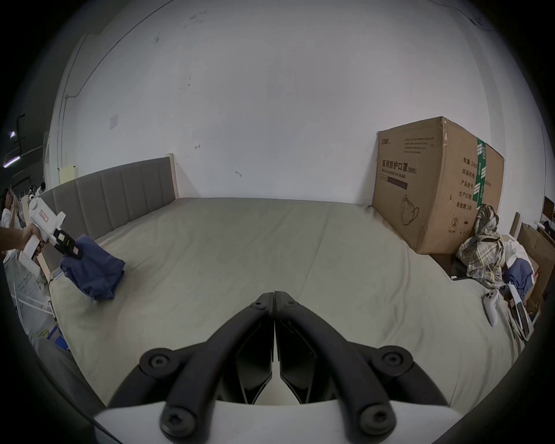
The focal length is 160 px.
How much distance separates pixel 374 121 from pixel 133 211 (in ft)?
5.34

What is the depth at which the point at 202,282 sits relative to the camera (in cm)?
36.9

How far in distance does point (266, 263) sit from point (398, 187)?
705 millimetres

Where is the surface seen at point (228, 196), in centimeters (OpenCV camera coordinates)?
(-36.9, -19.7, 117.9)

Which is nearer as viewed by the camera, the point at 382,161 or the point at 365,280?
the point at 365,280

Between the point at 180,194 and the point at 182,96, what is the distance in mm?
838

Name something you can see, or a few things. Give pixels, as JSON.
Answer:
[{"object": "cardboard box", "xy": [435, 186]}]

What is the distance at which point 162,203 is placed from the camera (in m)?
1.05

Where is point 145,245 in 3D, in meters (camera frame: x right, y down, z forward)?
(-0.524, 0.092, 0.508)

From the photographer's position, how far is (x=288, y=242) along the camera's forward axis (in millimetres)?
559

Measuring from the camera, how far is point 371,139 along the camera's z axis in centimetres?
84.5

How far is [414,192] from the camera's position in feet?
1.66

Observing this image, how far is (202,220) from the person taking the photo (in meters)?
0.74

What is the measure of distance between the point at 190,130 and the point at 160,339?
130.8 cm

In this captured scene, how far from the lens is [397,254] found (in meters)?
0.47

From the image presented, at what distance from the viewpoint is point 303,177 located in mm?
1026

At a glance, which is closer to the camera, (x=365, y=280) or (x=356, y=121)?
(x=365, y=280)

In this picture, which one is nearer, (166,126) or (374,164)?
(374,164)
